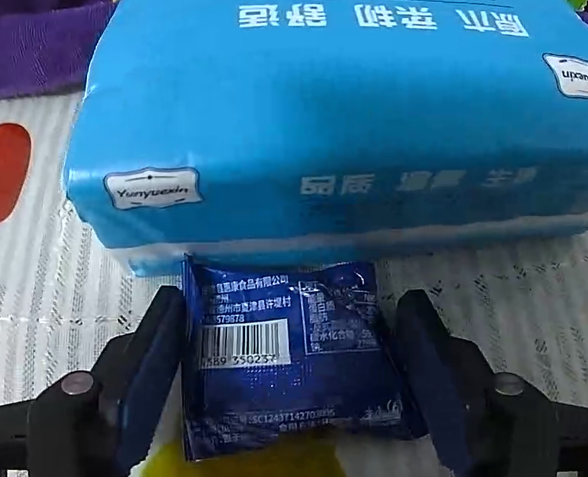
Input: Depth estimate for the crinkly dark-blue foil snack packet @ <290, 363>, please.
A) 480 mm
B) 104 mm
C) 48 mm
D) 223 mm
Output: B
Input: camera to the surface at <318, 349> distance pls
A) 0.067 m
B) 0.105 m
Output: B
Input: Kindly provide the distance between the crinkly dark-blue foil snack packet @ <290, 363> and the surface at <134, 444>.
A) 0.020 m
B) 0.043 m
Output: B
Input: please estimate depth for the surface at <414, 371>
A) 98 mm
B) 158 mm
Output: A
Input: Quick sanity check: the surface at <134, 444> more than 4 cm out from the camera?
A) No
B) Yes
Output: B
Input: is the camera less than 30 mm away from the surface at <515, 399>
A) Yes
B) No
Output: B
